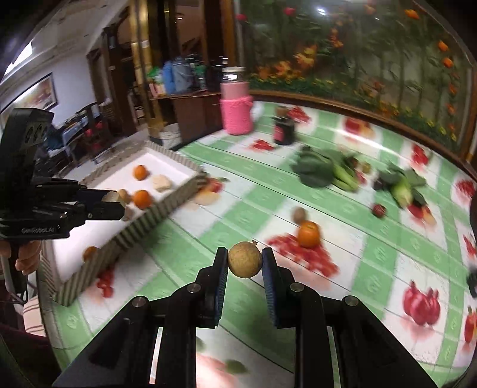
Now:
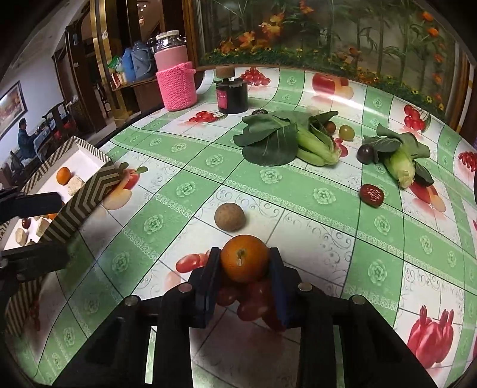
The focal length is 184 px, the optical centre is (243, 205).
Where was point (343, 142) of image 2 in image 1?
[363, 175]
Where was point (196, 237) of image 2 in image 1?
[275, 226]
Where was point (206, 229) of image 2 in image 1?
[281, 222]
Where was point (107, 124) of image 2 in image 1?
[138, 131]
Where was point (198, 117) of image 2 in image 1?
[258, 145]
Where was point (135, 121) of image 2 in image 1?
[198, 137]
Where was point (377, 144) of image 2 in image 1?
[385, 176]
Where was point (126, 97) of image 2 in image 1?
[163, 107]
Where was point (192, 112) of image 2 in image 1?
[250, 139]
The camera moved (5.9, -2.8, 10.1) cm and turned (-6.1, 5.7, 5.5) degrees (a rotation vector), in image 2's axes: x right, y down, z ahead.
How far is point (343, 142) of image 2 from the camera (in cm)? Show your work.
Match in image 1: (363, 175)
Lens distortion: too large to triangulate
Depth ≈ 23.3 cm
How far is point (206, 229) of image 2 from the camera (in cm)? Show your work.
Match in image 1: (281, 222)
Lens distortion: small
With the camera's turn undone = (281, 222) rotated by (6.1, -5.7, -5.5) degrees = (263, 199)
Shift in x = 263 − 206 = 57 px
Pixels from centre = 263 − 243 = 20 px
Depth = (focal length × move right − pixels from centre × move ahead) / shift = (184 × 5.9 − 20 × 10.1) / 57 = (1085.6 − 202) / 57 = 883.6 / 57 = 15.5 cm
